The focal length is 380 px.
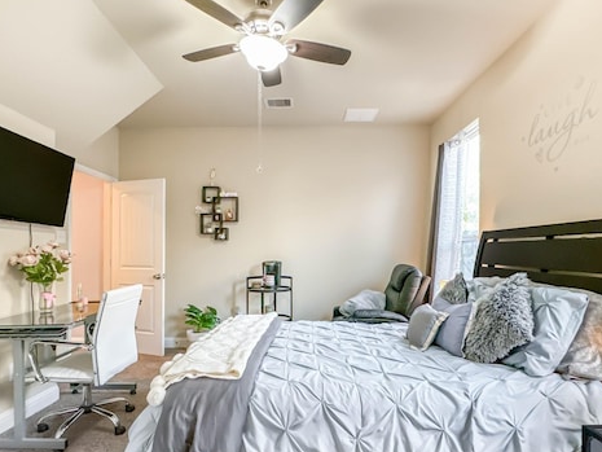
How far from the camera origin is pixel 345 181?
498cm

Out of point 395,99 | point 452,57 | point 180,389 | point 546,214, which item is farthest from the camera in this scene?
point 395,99

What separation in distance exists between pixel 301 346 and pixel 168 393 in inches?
34.4

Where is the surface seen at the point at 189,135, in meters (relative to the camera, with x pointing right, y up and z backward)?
(-1.44, 1.15, -5.08)

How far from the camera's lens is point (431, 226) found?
4418 mm

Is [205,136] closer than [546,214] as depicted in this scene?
No

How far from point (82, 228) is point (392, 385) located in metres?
5.07

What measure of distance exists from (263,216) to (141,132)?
1933mm

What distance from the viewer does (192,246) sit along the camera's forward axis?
16.4 feet

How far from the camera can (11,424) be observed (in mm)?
2609

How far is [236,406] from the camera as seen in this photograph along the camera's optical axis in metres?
1.54

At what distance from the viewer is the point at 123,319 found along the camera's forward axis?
2.66 m

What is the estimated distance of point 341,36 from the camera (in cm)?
296

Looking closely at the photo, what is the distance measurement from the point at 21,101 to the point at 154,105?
5.07ft

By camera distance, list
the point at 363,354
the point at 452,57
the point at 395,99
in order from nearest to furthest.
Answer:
1. the point at 363,354
2. the point at 452,57
3. the point at 395,99

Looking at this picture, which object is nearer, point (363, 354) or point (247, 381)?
point (247, 381)

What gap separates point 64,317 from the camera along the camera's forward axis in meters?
2.57

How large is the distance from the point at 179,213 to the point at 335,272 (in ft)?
7.14

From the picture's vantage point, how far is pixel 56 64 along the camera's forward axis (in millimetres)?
2816

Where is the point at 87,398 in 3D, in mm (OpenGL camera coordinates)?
(-1566, -1265, -2701)

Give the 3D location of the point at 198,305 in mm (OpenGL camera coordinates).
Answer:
(-1329, -1036, -4901)

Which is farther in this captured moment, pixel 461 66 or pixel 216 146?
pixel 216 146

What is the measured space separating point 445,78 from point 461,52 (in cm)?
46
